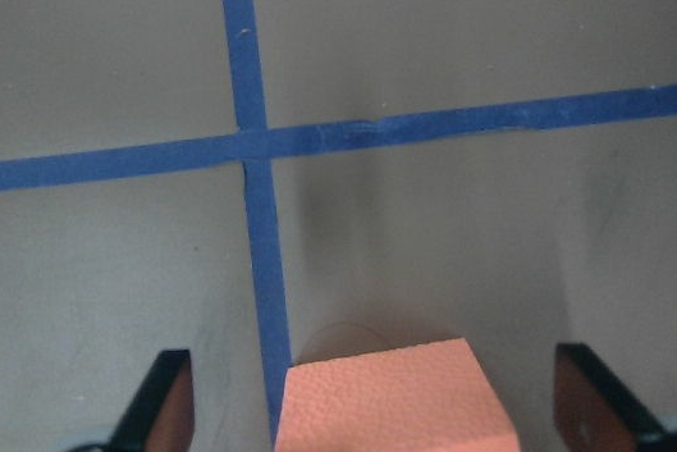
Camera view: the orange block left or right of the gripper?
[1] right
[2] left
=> 1
